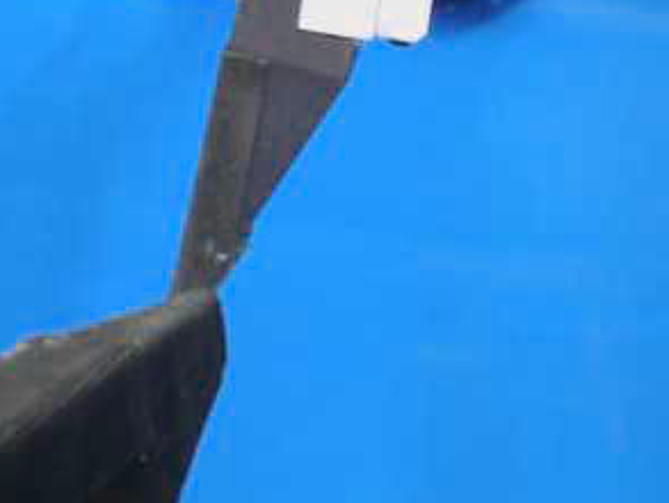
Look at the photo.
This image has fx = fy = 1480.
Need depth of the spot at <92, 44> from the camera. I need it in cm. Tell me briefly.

In camera coordinates, the spot at <92, 44> has a depth of 70 cm.

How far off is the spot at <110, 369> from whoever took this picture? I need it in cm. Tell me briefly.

The camera sees the spot at <110, 369> at a depth of 12 cm.

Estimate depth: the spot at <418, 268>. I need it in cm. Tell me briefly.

The spot at <418, 268> has a depth from the camera of 60 cm.

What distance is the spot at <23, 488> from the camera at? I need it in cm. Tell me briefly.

The spot at <23, 488> sits 11 cm from the camera.

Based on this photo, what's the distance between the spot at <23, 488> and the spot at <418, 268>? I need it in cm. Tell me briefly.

The 3D distance between the spot at <23, 488> and the spot at <418, 268> comes to 49 cm.

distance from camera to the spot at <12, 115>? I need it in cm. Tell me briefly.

Relative to the camera, the spot at <12, 115> sits at a depth of 65 cm.

